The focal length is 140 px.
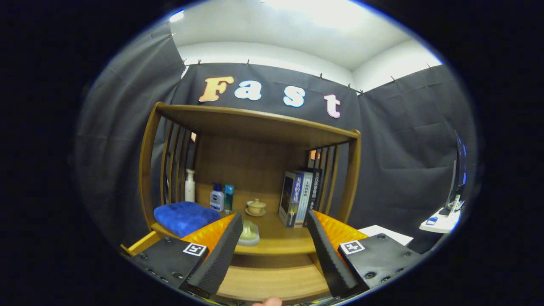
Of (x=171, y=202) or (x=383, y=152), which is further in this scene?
(x=383, y=152)

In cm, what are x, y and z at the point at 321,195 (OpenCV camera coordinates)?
(16.7, 15.5, 48.0)

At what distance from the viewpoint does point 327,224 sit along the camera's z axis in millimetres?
114

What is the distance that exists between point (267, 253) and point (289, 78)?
1.676 metres

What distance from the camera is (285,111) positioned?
1225mm

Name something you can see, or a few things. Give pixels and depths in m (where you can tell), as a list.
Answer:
- blue folded towel (185, 216): 0.305 m
- slim teal bottle (229, 198): 0.551 m
- drawer (272, 283)
- cabinet (250, 170): 0.654 m
- white pump bottle (189, 185): 0.502 m
- white desk (442, 222)

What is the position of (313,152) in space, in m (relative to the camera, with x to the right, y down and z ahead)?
(0.183, -0.033, 0.662)

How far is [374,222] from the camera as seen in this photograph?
34.75 inches

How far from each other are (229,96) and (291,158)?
3.219 ft

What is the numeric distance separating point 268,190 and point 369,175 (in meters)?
1.038

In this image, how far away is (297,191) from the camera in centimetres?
48.5

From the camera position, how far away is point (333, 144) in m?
0.468

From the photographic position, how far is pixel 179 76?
0.959m

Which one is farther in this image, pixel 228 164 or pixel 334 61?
pixel 334 61

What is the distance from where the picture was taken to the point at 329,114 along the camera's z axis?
1.306 m

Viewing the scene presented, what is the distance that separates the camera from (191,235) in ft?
0.271

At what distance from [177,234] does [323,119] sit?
1443 mm

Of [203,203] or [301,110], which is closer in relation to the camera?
[203,203]
